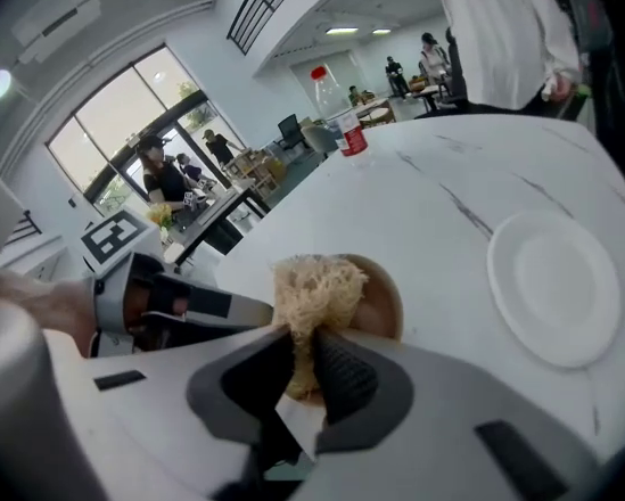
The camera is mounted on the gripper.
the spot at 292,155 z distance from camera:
3646 mm
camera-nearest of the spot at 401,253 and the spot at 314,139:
the spot at 401,253
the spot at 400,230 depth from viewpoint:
206 mm
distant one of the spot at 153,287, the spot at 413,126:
the spot at 413,126
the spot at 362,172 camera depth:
346 mm
